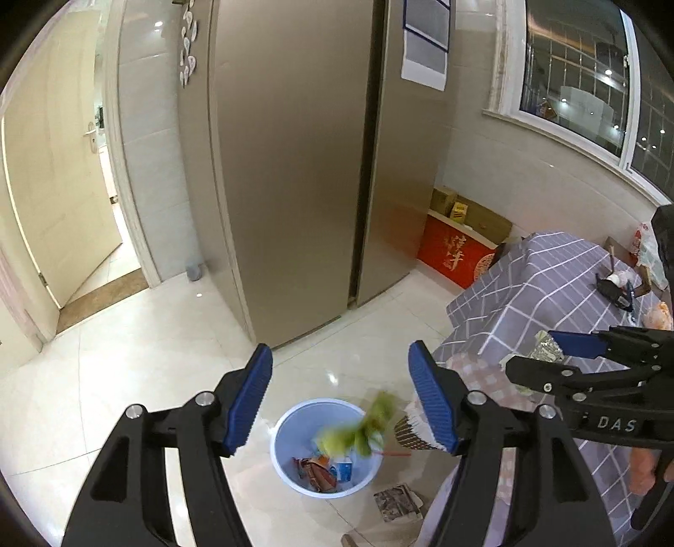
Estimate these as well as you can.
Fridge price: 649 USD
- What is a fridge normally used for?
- It keeps food and drinks cold.
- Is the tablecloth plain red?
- No, it's grey with white lines.
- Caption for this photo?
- A gripper held over a small bin on a shiny tiled floor, with a tall fridge behind.
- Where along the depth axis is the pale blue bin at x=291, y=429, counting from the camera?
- 57 centimeters
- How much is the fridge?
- 649 USD
